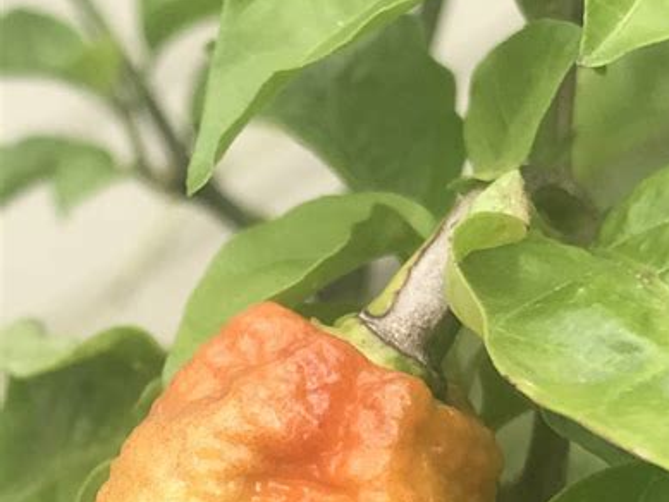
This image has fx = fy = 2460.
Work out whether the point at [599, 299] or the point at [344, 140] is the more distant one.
the point at [344, 140]
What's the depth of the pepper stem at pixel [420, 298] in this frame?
about 0.252 m
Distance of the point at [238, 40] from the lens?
about 0.245 m
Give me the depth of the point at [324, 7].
about 0.250 m
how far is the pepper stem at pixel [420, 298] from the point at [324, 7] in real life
about 0.031 m
